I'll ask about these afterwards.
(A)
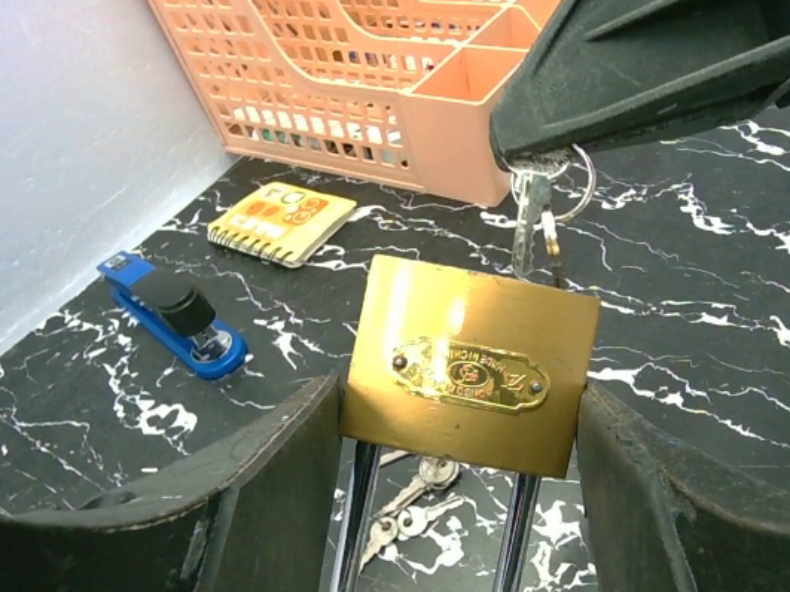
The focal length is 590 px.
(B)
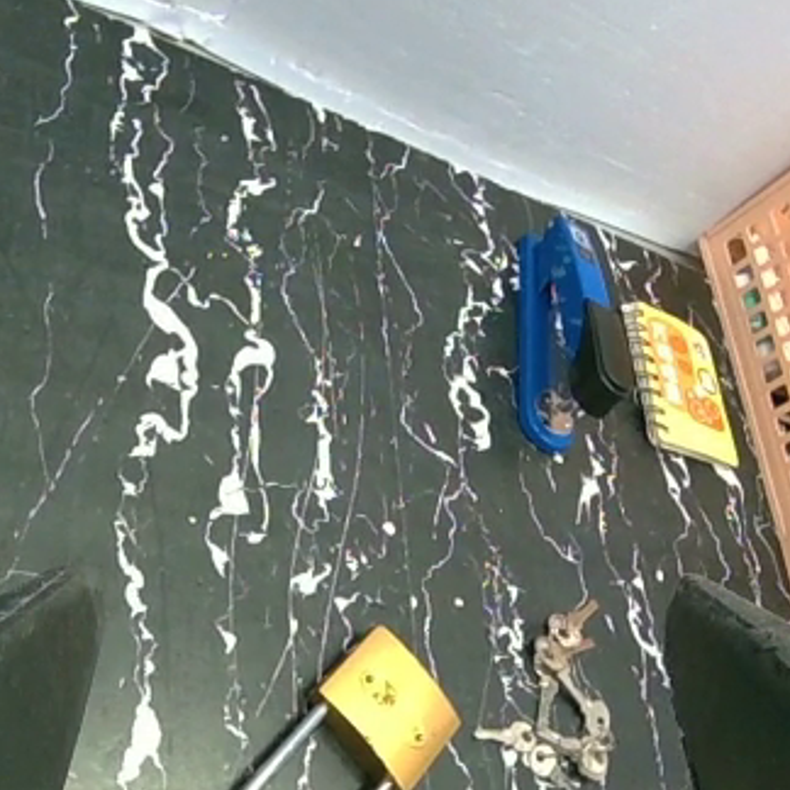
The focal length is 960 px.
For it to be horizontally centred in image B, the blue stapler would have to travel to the left.
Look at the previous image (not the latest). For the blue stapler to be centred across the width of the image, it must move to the right.
